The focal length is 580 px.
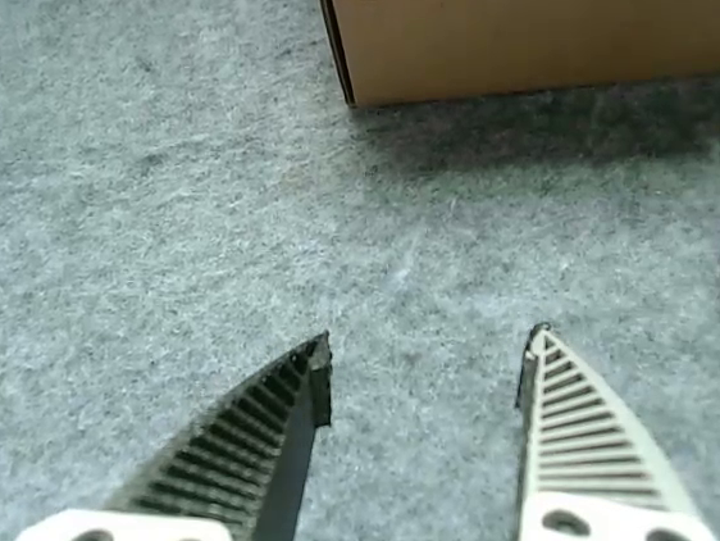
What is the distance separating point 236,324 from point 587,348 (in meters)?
0.095

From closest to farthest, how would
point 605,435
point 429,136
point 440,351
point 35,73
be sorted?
1. point 605,435
2. point 440,351
3. point 429,136
4. point 35,73

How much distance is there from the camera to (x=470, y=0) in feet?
0.461

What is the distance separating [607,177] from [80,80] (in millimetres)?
176

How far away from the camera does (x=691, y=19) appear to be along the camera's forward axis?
5.84 inches

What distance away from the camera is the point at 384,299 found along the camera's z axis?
161 millimetres

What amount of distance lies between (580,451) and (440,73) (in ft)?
0.380

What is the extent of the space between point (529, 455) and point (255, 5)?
17.7 cm

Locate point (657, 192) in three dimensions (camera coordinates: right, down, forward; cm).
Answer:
(8.3, -2.2, 16.1)

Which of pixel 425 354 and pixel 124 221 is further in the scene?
pixel 124 221

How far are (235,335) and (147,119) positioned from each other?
0.082 metres

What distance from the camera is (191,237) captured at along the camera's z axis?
0.175 m

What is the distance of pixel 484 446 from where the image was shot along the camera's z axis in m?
0.145

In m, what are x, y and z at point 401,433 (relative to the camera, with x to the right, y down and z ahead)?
(0.011, 0.042, 0.149)

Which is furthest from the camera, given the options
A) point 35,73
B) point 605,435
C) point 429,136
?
point 35,73

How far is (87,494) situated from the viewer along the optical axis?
0.505 ft

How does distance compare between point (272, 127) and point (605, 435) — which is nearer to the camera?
point (605, 435)

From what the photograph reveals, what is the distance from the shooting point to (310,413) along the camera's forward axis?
11.6cm

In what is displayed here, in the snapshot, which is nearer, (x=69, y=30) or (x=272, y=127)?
(x=272, y=127)

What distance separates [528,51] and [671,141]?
0.049 meters

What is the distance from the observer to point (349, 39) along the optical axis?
0.152 metres

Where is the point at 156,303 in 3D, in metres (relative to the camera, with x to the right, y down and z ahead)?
(-0.059, 0.010, 0.169)

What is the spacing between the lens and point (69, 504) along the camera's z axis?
0.154 m
